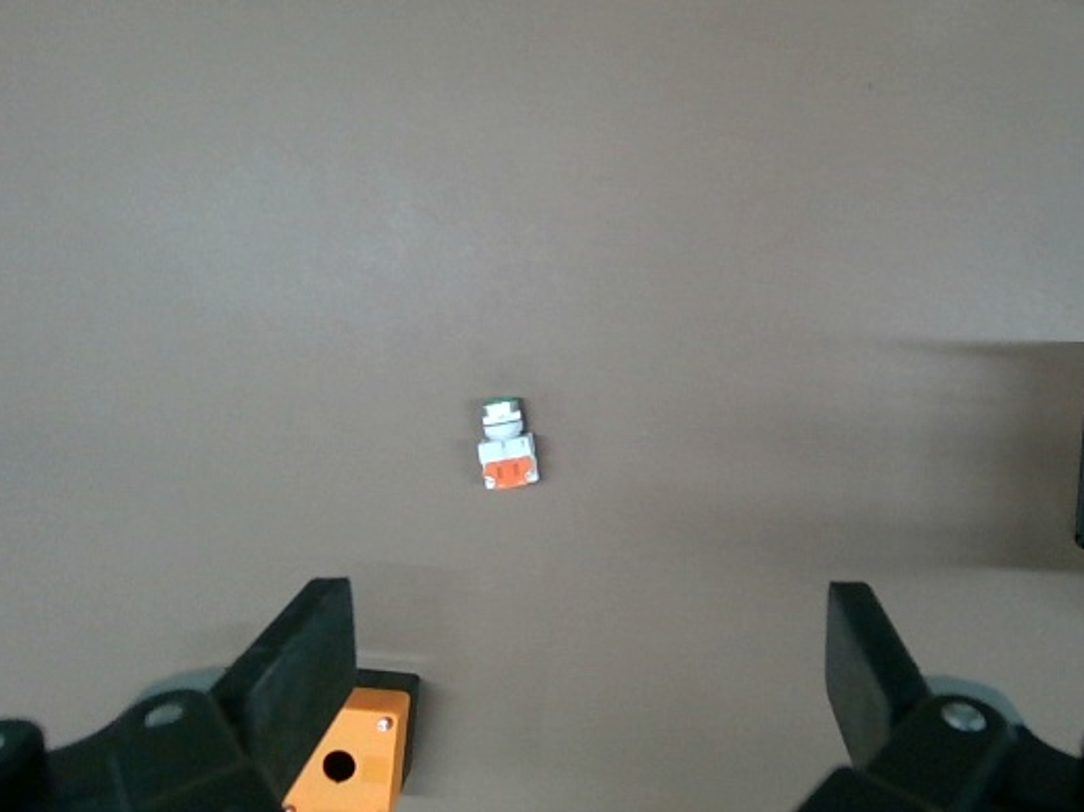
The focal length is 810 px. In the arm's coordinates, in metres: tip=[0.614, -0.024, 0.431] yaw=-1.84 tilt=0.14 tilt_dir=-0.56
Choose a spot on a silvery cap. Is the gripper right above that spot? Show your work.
Silvery cap: at (504, 415)
Where the gripper would land: (605, 434)
Offset right in the image ≈ -0.071 m
Offset up in the image ≈ 0.017 m
Image right, in the arm's axes = (cos(yaw), sin(yaw)) = (cos(-1.84), sin(-1.84)) = (-0.266, -0.964)
Image up, in the arm's axes = (-sin(yaw), cos(yaw)) = (0.964, -0.266)
Move = offset right · image right + offset up · image up = -0.071 · (-0.266, -0.964) + 0.017 · (0.964, -0.266) = (0.035, 0.064) m
Goal = tip + move = (0.614, -0.024) + (0.035, 0.064) = (0.649, 0.040) m
Distance to move = √(0.035² + 0.064²) = 0.073 m
Lined up (within 0.02 m)? 0.073 ≥ 0.02, so no
